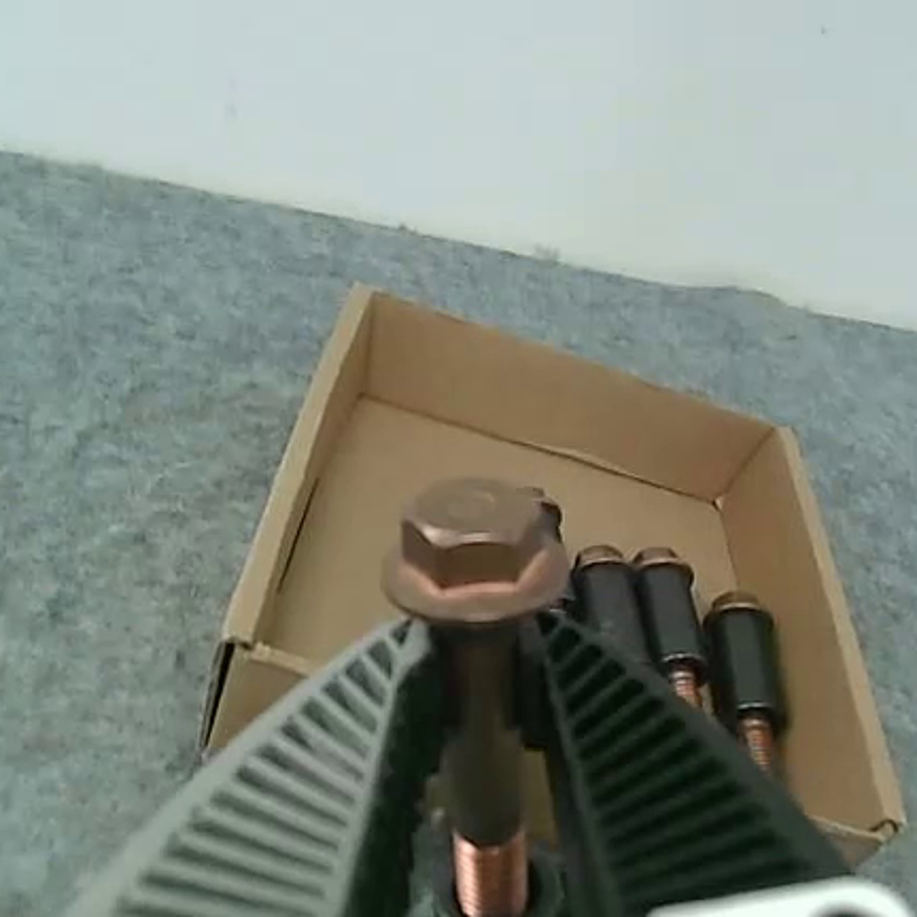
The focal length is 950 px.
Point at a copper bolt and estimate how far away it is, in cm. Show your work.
Position in the image: (489, 871)
Endpoints: (454, 879), (526, 874)
Apparent size = √((526 - 454)² + (879 - 874)²) = 72 px
Physical size ≈ 1.0 cm
Depth = focal length × physical size / apparent size = 950 × 1.0 / 72 = 13.2 cm
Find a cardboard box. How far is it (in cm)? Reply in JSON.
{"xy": [423, 398], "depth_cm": 35.0}
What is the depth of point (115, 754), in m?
0.213
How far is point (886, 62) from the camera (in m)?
0.467
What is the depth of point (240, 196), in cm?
45.0
